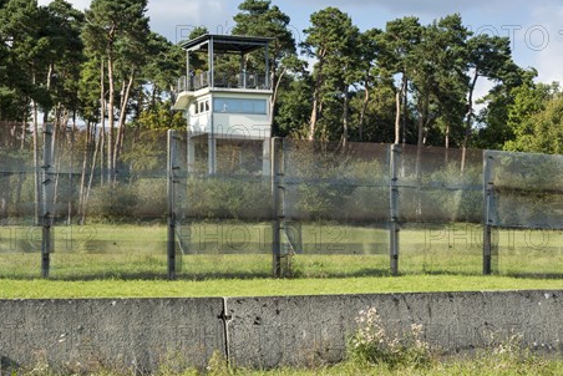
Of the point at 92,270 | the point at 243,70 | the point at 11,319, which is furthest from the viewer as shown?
the point at 243,70

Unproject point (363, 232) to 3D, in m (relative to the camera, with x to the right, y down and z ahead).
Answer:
(1.77, 0.96, 21.49)

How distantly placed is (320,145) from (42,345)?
514 inches

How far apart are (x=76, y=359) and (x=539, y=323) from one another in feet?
16.1

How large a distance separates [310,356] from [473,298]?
1997mm

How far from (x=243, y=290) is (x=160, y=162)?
381 centimetres

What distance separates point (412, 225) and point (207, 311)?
1310 centimetres

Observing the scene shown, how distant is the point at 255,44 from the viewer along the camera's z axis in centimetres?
7063

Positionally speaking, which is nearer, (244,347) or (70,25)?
(244,347)

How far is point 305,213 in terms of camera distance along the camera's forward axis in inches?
825

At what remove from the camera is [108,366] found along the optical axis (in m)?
8.94

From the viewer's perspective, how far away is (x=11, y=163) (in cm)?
1938

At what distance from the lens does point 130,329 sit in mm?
9109

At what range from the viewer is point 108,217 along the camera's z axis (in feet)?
64.8

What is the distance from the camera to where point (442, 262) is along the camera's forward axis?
2207 centimetres

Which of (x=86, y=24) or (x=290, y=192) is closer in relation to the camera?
(x=290, y=192)

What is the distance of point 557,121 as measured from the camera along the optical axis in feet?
240

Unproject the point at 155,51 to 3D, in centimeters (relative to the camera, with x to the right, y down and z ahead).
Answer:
(-992, -1070, 7782)

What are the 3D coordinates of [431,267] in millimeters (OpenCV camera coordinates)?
(3323, 1751, 21933)

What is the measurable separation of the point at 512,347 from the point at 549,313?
71 cm

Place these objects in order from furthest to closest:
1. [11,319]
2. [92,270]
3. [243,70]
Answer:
[243,70] → [92,270] → [11,319]

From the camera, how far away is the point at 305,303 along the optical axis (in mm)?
9650

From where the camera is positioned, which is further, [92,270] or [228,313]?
[92,270]
